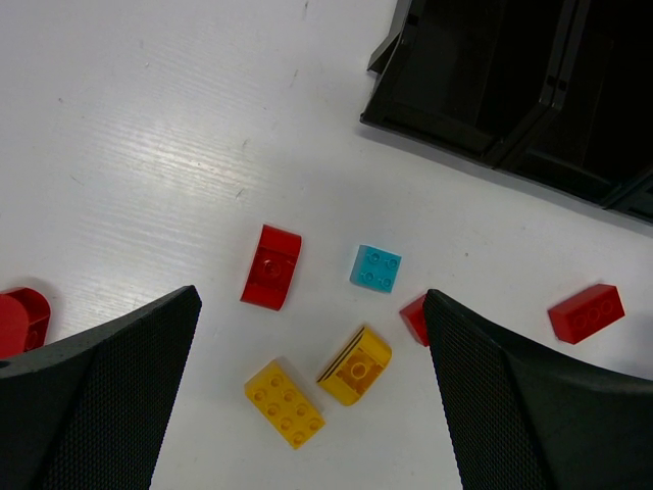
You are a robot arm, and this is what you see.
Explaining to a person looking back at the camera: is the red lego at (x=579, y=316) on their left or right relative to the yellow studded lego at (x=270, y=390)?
Left.
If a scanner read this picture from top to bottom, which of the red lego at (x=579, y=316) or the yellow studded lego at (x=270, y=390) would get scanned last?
The yellow studded lego.
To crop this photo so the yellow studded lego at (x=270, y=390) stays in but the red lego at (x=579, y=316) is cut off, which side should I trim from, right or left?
Right.
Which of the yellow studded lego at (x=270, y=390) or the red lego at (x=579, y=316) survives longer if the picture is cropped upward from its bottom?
The red lego.
